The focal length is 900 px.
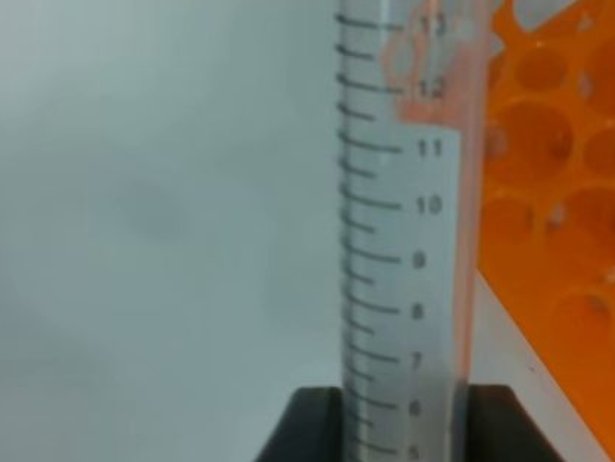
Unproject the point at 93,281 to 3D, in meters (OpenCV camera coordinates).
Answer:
(-0.084, 0.020, 0.363)

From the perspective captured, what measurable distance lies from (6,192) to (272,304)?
0.139 m

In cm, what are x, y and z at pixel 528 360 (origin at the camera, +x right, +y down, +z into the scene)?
(7.1, 4.2, 28.6)

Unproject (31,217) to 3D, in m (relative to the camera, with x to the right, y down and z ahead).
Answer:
(-0.114, -0.006, 0.386)

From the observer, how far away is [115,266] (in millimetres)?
361

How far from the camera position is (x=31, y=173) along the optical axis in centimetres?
39.5

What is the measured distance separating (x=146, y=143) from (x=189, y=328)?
0.085 metres

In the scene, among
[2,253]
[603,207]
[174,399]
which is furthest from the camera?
[2,253]

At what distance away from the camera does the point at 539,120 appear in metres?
0.261

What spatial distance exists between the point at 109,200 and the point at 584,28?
0.202 metres

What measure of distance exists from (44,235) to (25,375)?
0.058 meters

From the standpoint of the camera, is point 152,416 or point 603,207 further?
point 152,416

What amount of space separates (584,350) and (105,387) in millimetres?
186

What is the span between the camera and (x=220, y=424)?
32.0cm

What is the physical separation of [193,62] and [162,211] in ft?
0.220

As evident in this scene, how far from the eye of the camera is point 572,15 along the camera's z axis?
0.286 meters

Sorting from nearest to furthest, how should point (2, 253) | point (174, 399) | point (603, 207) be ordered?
point (603, 207) < point (174, 399) < point (2, 253)

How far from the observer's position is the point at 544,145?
0.865 ft

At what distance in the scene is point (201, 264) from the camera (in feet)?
1.137

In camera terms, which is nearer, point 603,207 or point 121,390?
point 603,207

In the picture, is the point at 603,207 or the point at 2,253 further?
the point at 2,253

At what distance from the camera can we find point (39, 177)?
39.2cm

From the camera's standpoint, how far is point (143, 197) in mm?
368
